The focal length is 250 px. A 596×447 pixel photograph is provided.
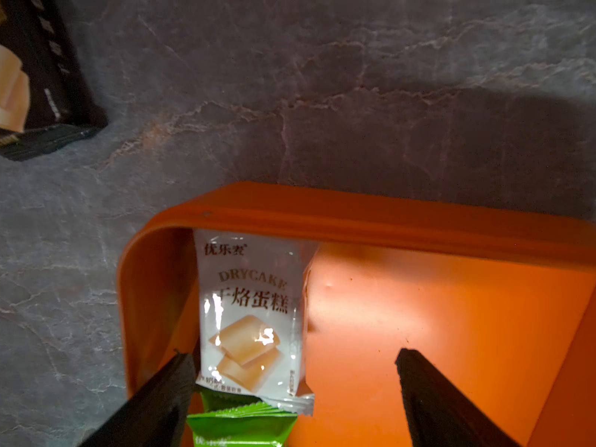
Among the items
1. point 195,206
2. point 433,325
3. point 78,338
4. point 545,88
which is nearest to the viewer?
point 195,206

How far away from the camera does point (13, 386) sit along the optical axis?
6.64 inches

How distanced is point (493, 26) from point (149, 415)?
168 millimetres

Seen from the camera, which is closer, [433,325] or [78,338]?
[433,325]

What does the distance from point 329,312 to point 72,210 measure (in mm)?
144

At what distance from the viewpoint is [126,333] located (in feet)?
0.243

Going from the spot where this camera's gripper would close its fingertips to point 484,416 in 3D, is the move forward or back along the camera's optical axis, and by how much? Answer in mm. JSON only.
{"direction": "back", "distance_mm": 31}

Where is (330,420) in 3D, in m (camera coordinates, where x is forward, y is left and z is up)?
(0.148, -0.019, -0.108)

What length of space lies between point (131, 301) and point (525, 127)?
157mm

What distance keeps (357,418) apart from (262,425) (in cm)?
6.1

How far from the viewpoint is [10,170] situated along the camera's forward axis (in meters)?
0.130

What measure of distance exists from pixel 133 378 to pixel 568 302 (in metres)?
0.183

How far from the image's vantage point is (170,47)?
0.108 m

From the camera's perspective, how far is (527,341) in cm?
12.5

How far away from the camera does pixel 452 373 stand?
5.24 inches

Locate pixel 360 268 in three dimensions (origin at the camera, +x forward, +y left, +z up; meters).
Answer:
(0.123, -0.030, -0.021)

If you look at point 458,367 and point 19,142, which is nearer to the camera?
point 19,142

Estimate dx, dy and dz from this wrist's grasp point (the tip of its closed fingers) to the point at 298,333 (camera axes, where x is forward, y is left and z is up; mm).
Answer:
(3, 0, 9)

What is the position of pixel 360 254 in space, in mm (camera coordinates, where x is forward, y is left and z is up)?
(121, -30, -14)

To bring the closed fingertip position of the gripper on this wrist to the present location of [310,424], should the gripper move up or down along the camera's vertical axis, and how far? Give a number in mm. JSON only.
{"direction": "down", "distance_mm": 62}

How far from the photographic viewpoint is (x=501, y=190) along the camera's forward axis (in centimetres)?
11.0

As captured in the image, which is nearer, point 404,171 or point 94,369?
point 404,171

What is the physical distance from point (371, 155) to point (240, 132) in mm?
60

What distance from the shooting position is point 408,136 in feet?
0.355

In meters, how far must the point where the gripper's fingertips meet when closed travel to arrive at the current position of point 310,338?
0.041

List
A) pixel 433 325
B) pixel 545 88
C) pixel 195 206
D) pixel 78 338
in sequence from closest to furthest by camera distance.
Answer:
pixel 195 206, pixel 545 88, pixel 433 325, pixel 78 338

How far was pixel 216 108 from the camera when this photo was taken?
11.2 cm
